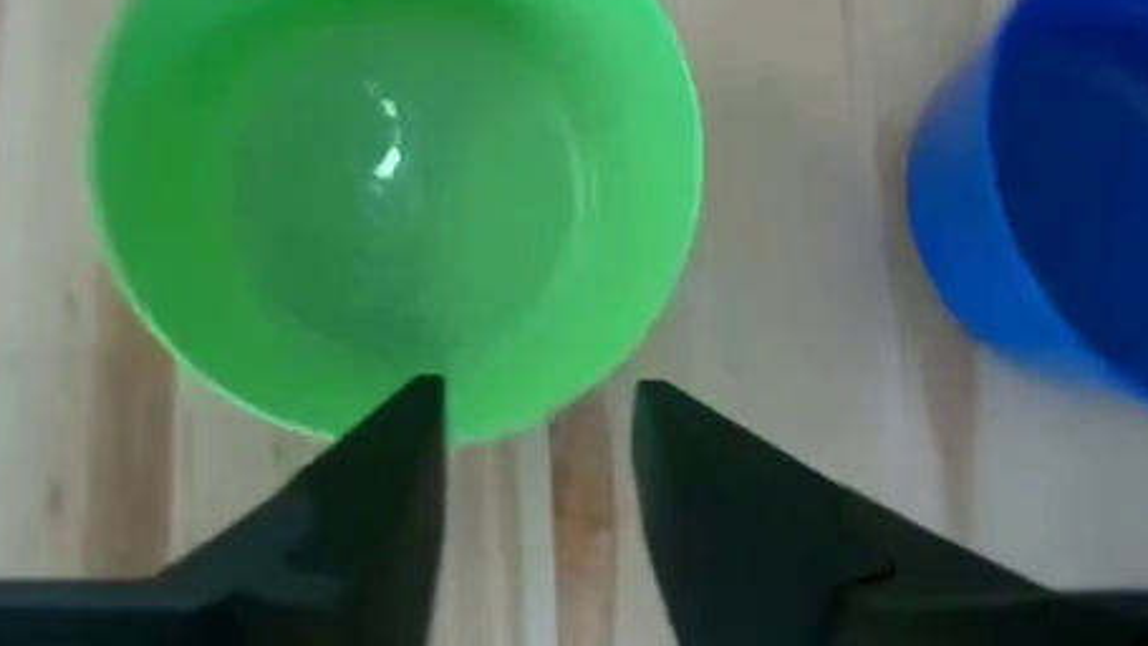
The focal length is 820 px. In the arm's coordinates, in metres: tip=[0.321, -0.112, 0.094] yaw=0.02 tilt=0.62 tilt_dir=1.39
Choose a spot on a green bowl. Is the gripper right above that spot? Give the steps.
Green bowl: at (399, 145)
Going straight down, the gripper lands at: (510, 441)
Offset right in the image: about -0.020 m
Offset up in the image: about 0.071 m
Image right, in the arm's axes = (cos(yaw), sin(yaw)) = (cos(0.02), sin(0.02)) = (1.000, 0.020)
Image up, in the arm's axes = (-sin(yaw), cos(yaw)) = (-0.020, 1.000)
Move = offset right * image right + offset up * image up = -0.020 * (1.000, 0.020) + 0.071 * (-0.020, 1.000) = (-0.021, 0.071) m
Goal = tip + move = (0.321, -0.112) + (-0.021, 0.071) = (0.300, -0.041) m
Length of the move = sqrt((-0.021)^2 + 0.071^2) = 0.074 m
Lined up (within 0.02 m)? 0.074 >= 0.02, so no
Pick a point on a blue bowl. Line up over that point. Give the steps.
Blue bowl: at (1093, 162)
Going straight down, the gripper lands at: (510, 441)
Offset right in the image: about 0.167 m
Offset up in the image: about 0.076 m
Image right, in the arm's axes = (cos(yaw), sin(yaw)) = (cos(0.02), sin(0.02)) = (1.000, 0.020)
Image up, in the arm's axes = (-sin(yaw), cos(yaw)) = (-0.020, 1.000)
Move = offset right * image right + offset up * image up = 0.167 * (1.000, 0.020) + 0.076 * (-0.020, 1.000) = (0.165, 0.079) m
Goal = tip + move = (0.321, -0.112) + (0.165, 0.079) = (0.486, -0.033) m
Length of the move = sqrt(0.165^2 + 0.079^2) = 0.183 m
Lined up before moving (within 0.02 m)? 0.183 >= 0.02, so no
